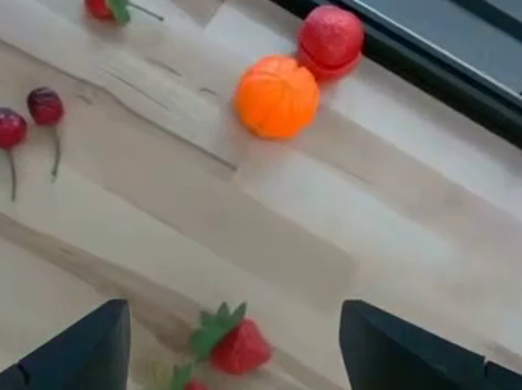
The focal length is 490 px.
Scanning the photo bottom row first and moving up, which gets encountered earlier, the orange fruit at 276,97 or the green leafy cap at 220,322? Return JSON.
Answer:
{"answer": "the green leafy cap"}
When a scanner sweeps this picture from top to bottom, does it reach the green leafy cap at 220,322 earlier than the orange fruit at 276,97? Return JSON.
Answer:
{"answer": "no"}
